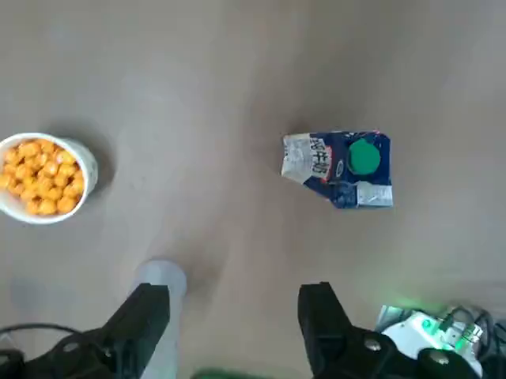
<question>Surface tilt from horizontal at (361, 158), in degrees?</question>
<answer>12°</answer>
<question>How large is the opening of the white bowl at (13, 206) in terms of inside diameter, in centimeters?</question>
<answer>11 centimetres</answer>
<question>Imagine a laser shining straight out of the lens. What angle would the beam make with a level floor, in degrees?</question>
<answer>75°</answer>
